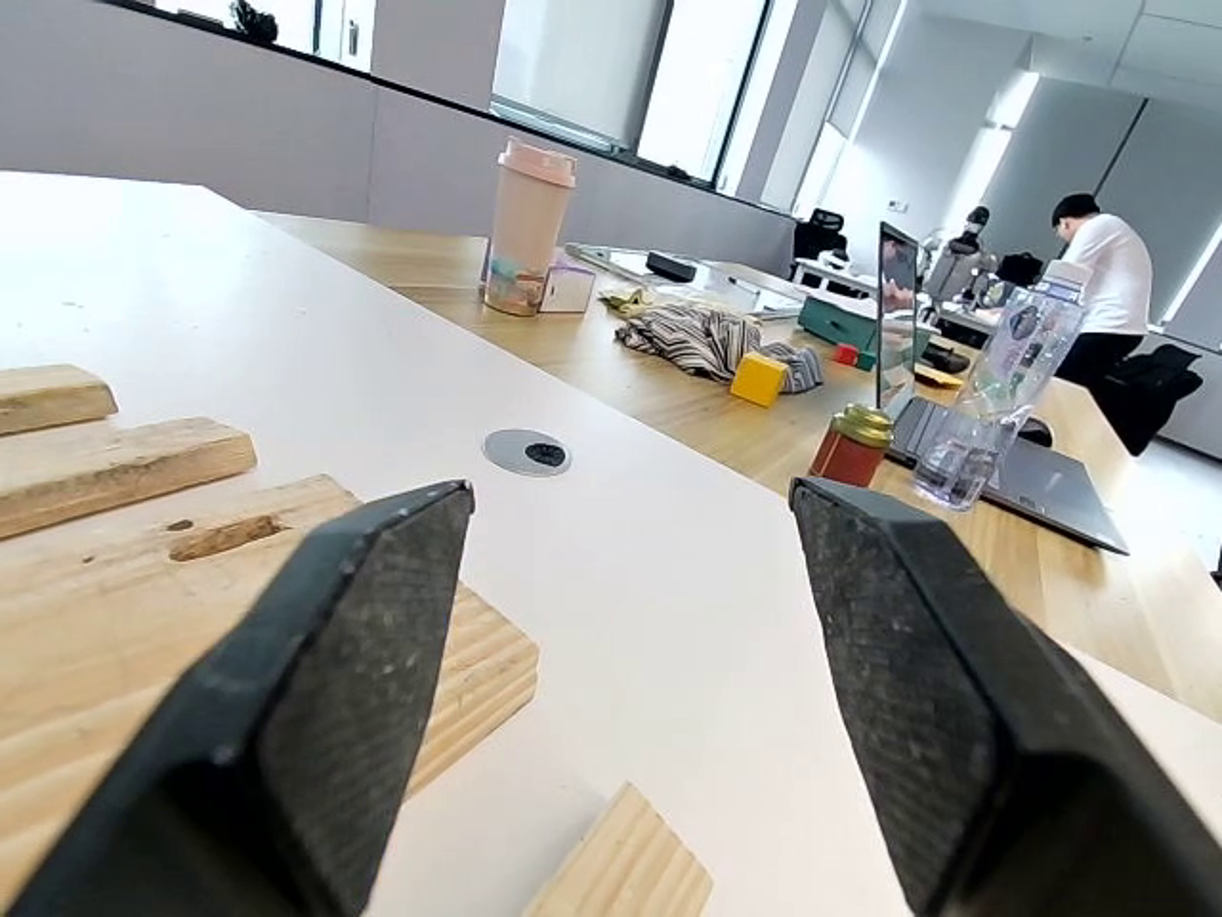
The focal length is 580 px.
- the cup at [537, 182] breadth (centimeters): 7.1
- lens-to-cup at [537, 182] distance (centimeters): 63.4
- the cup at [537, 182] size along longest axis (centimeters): 18.4
